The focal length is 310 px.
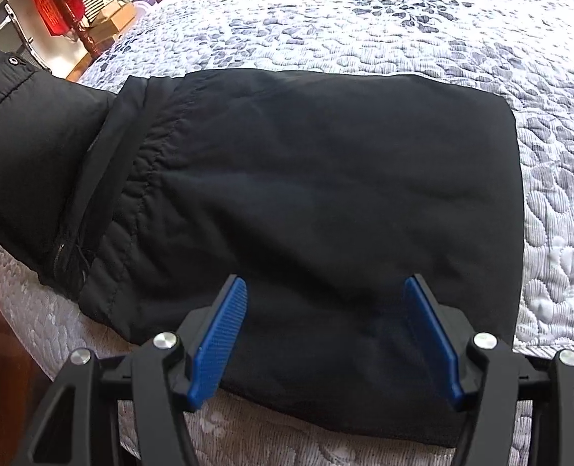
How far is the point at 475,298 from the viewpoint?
0.419 feet

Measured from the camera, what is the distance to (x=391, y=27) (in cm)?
30.2

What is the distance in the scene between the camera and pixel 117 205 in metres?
0.22

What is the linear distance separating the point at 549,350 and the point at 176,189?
10.60 inches

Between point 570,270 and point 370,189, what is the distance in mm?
156

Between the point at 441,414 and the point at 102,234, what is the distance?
254mm

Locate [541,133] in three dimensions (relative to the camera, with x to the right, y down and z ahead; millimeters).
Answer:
(208, -79, 181)

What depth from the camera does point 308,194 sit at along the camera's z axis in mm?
175

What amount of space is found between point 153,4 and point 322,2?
2409mm

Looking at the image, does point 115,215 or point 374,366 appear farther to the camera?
point 115,215

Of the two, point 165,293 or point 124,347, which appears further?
point 124,347

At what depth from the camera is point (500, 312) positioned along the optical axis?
0.12 metres

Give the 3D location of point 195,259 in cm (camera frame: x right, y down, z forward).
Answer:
(-5.5, 1.7, 18.2)

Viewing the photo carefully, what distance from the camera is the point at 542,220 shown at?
0.16 m

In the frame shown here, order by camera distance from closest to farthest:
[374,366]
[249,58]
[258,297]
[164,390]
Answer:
1. [164,390]
2. [374,366]
3. [258,297]
4. [249,58]

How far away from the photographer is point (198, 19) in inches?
18.26

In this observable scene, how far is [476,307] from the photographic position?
0.412 ft

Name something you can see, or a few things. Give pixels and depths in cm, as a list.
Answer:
- pants (324, 187): 17.4 cm
